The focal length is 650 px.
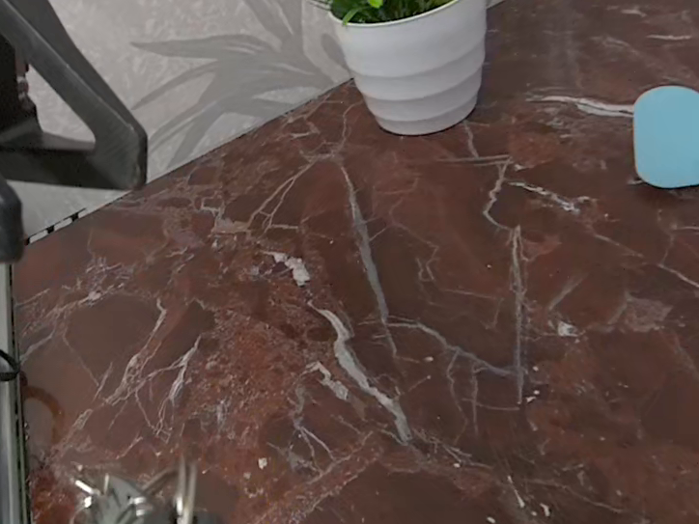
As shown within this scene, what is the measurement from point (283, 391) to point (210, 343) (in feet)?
0.246

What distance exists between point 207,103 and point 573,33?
1.250ft

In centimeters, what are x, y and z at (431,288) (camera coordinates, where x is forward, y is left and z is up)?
(48.8, -4.9, -1.4)

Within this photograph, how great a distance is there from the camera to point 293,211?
1.898 ft

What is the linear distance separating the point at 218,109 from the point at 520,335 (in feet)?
1.484

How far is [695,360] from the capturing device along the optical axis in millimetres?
419

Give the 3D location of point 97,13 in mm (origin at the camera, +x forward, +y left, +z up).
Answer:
(633, 268, 249)

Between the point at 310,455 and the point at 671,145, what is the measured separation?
321 mm

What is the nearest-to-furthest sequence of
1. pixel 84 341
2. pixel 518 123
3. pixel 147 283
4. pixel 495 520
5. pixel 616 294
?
1. pixel 495 520
2. pixel 616 294
3. pixel 84 341
4. pixel 147 283
5. pixel 518 123

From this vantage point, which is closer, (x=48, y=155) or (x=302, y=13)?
(x=48, y=155)

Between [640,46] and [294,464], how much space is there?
0.471 m

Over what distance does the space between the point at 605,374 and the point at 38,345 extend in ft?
1.336

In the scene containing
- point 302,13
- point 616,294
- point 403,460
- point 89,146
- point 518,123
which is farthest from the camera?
point 302,13

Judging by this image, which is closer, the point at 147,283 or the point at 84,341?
the point at 84,341

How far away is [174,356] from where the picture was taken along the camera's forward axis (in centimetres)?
48.4

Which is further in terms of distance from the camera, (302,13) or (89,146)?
(302,13)

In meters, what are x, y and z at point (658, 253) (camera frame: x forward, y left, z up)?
(0.475, -0.182, 0.010)

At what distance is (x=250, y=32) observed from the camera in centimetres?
72.9

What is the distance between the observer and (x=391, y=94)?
582mm

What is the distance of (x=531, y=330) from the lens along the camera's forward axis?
449 mm

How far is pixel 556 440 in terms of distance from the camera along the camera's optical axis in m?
0.398

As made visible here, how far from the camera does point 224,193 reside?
2.034ft

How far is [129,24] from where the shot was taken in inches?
25.86
